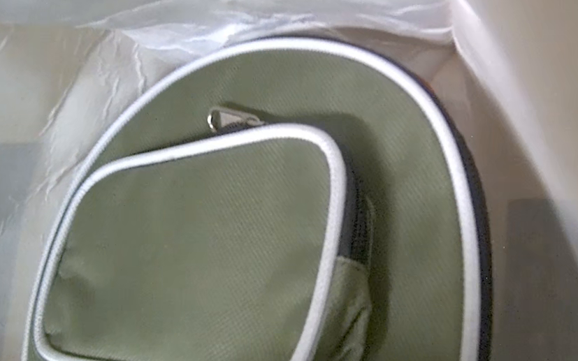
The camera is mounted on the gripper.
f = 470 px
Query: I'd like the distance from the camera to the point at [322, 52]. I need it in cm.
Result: 16 cm
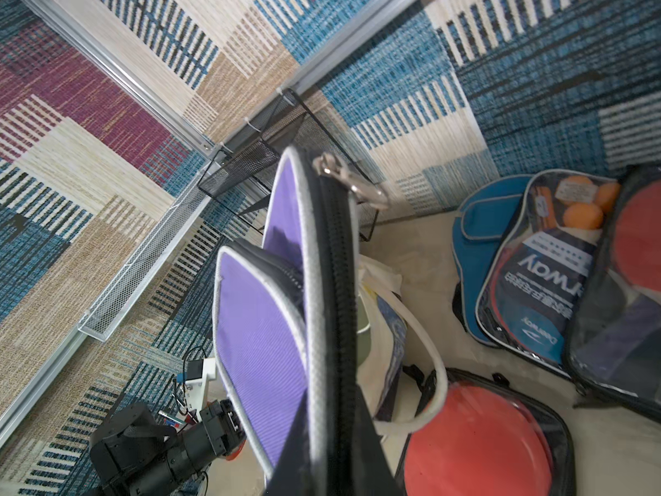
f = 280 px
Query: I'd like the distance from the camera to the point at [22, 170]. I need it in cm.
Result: 56 cm
